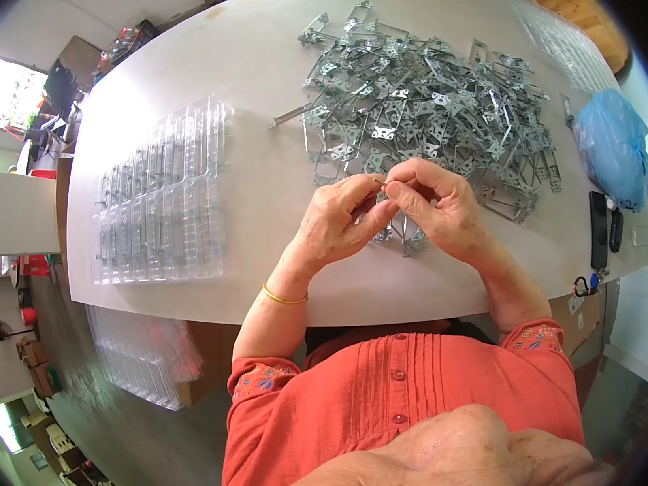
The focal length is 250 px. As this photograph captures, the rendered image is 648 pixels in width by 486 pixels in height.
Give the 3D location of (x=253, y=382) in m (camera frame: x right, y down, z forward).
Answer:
(-0.092, 0.189, 0.287)

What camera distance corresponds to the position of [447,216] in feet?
0.73

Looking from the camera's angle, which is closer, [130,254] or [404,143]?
[404,143]

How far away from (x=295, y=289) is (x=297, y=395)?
0.14 m

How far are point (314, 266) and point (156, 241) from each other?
0.33 metres

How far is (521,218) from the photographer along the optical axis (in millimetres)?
324

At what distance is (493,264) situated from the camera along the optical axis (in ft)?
0.75

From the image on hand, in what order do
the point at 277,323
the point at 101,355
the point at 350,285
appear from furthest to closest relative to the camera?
1. the point at 101,355
2. the point at 350,285
3. the point at 277,323

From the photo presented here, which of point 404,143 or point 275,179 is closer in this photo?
point 404,143

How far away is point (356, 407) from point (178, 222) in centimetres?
40.9

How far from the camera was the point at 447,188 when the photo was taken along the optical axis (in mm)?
215

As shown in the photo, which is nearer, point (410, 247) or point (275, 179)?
point (410, 247)

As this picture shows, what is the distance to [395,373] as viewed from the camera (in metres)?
0.25

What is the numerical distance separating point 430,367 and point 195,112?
1.865ft

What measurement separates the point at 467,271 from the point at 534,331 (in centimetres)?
15.4

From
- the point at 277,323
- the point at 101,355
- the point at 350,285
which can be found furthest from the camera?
the point at 101,355

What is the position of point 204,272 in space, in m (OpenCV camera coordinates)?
(-0.204, 0.050, 0.389)

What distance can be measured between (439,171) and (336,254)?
0.14m

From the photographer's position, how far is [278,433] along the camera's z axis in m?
0.20

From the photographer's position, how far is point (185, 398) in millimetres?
708

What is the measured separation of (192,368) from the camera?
2.037ft

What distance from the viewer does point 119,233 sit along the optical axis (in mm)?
422

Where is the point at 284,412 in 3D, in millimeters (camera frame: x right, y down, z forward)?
(-42, 192, 231)
